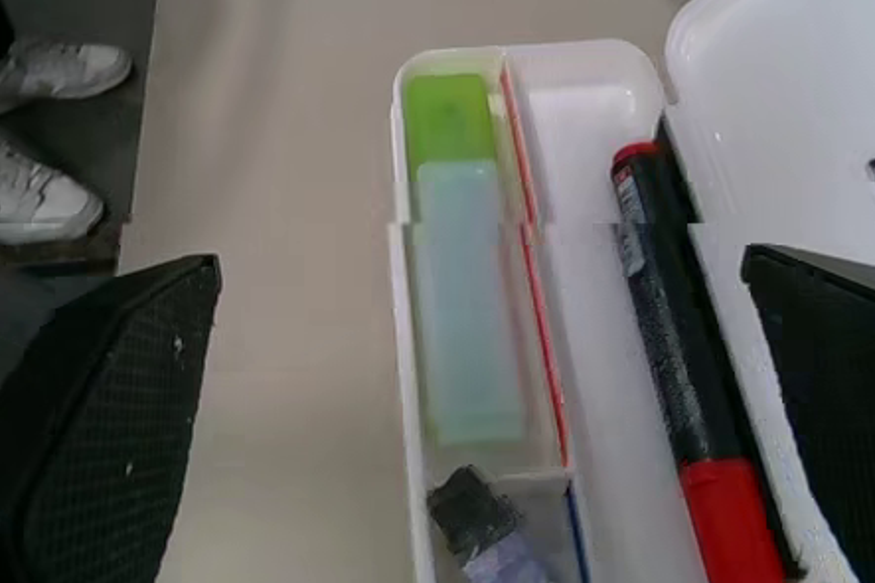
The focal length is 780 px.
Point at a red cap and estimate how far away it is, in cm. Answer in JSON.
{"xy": [721, 489], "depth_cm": 18.4}
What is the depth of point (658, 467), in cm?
20.1
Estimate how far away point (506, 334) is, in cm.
22.3
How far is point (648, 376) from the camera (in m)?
0.215
